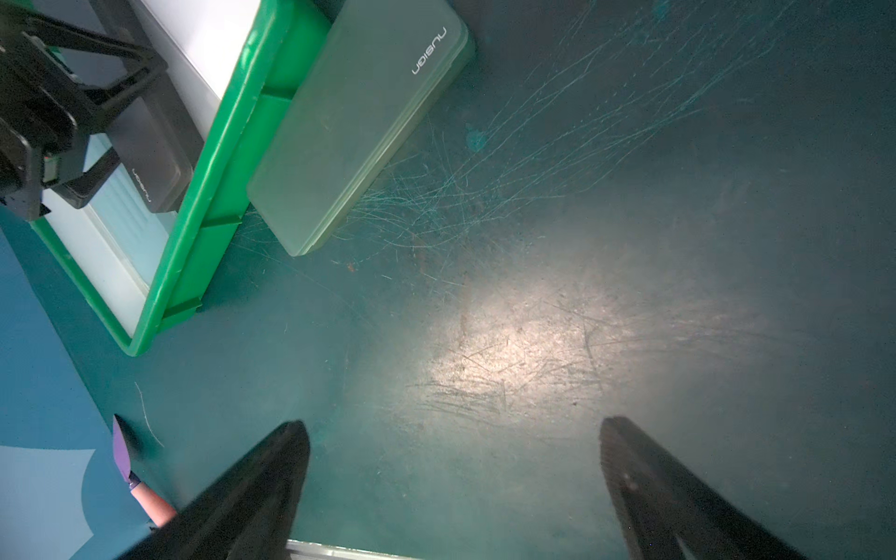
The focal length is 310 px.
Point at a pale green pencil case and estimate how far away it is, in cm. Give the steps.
Pixel: (358, 127)
Edge pixels: (306, 78), (397, 150)
Size in the image = sqrt((397 - 306)^2 + (150 - 78)^2) = 116 px
True size: about 7.5 cm
Depth = focal length * true size / size in the image = 310 * 7.5 / 116 = 20.0 cm
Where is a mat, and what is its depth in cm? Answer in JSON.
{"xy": [631, 243], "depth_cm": 18.3}
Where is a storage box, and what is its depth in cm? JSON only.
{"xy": [232, 159], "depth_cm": 22.5}
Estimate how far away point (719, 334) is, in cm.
17.7
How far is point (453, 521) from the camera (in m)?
0.289
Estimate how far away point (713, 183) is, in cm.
16.2
